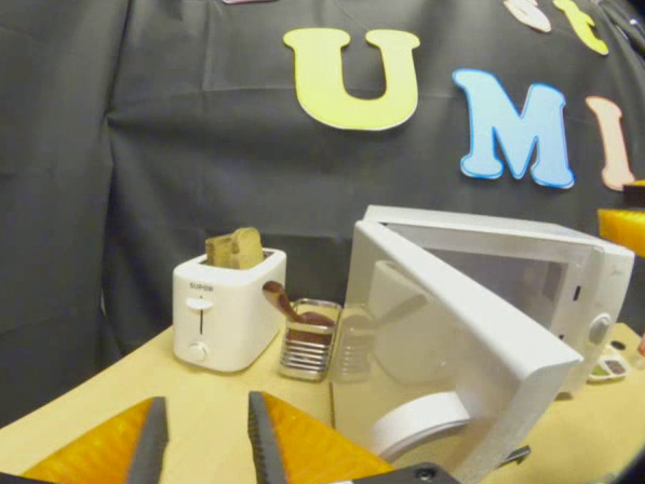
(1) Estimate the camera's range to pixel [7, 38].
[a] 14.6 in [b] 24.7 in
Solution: [a]
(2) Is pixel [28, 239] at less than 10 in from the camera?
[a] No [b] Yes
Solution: [a]
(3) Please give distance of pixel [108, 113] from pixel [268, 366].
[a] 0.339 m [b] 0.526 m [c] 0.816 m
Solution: [c]
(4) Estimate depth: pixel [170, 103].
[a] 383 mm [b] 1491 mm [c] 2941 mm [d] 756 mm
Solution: [d]
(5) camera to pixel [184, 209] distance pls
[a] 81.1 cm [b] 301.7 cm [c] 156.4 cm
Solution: [a]
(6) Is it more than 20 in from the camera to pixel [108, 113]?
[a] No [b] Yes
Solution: [b]
